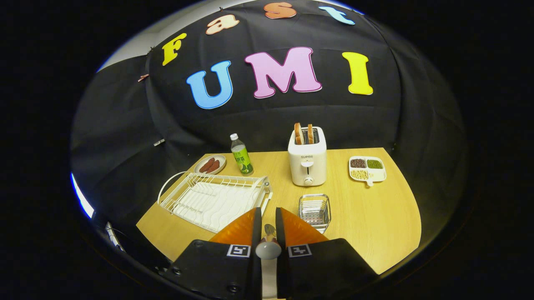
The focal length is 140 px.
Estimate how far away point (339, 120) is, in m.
0.645
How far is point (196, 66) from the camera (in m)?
0.555
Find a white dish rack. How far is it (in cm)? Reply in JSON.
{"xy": [215, 200], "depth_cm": 46.6}
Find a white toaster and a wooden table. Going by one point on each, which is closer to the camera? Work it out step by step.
White toaster: at (307, 157), depth ≈ 38.7 cm
Wooden table: at (375, 216), depth ≈ 26.7 cm
Depths: 26.7 < 38.7
Answer: wooden table
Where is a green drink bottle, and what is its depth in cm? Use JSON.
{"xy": [241, 155], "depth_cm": 52.7}
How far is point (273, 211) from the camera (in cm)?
39.4
